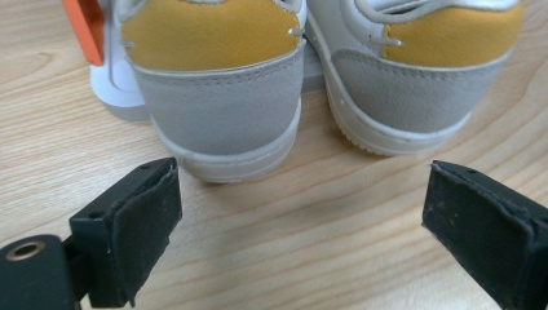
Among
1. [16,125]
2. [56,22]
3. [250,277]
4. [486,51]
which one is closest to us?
[486,51]

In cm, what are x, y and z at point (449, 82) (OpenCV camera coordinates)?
(5.6, -2.4, 9.0)

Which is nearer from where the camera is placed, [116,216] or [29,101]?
[116,216]

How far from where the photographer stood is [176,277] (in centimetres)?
11.6

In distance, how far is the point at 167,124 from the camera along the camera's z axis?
0.331 feet

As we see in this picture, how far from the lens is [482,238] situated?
0.071m

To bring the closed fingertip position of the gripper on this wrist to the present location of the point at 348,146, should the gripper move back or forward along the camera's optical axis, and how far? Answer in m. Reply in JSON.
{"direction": "forward", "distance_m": 0.032}

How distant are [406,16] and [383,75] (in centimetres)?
2.0

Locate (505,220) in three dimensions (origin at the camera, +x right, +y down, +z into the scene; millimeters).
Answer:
(53, 15, 64)

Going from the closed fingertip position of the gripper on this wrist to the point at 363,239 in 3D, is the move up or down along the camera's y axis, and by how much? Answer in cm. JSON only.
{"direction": "down", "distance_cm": 3.1}

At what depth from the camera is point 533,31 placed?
0.190 metres

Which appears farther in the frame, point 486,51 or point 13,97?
point 13,97

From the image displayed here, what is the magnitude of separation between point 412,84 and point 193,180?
10.1 cm

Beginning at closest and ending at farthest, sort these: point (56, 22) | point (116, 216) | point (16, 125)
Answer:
point (116, 216), point (16, 125), point (56, 22)

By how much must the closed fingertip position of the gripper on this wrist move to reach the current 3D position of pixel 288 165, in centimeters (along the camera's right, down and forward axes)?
(-0.2, -0.2, 2.6)

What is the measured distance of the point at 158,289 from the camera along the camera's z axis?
114 mm

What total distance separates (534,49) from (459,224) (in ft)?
0.592

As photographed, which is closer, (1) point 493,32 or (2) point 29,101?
(1) point 493,32

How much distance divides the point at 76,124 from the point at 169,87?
90 millimetres

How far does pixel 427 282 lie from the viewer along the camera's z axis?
120mm

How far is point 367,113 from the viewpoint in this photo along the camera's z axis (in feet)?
0.370

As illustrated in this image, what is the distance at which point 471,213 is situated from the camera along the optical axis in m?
0.074

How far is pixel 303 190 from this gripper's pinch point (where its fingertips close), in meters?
0.024

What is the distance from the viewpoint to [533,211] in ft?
0.204

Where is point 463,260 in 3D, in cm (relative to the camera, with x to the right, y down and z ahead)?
(5.3, 2.9, 7.8)

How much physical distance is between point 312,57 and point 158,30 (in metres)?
0.098

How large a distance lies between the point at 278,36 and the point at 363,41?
1.29 inches
